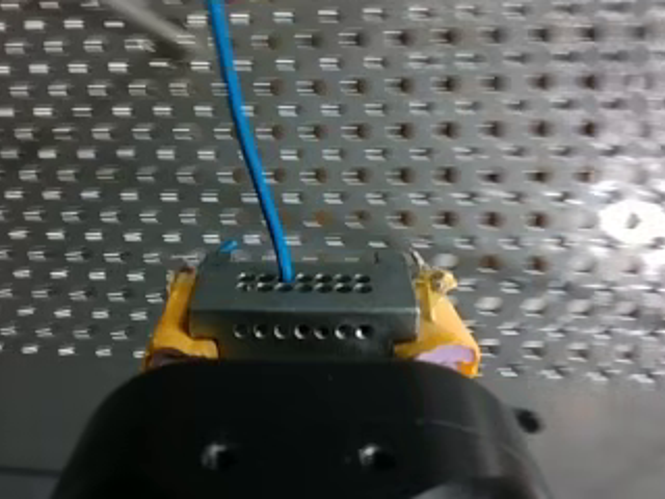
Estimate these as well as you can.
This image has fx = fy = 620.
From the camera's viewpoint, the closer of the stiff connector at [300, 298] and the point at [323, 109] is the stiff connector at [300, 298].
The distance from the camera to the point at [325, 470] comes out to 7 cm.
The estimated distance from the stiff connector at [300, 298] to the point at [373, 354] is 2 cm.
